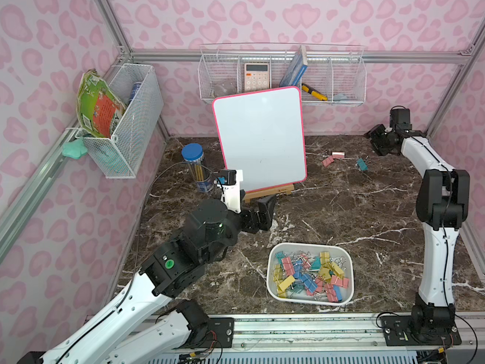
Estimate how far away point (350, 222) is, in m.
0.962
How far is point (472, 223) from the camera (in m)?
1.012
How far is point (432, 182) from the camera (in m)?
0.616
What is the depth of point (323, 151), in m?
1.168
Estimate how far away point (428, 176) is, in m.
0.624
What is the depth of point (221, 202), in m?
0.503
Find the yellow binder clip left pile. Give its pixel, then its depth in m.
(282, 282), 0.779 m
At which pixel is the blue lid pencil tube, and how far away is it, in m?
(193, 154), 0.905 m
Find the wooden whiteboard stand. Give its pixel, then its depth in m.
(286, 188), 0.990 m
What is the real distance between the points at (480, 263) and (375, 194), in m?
0.383
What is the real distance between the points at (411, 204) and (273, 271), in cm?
55.4
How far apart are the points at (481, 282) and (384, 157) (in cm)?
52.6
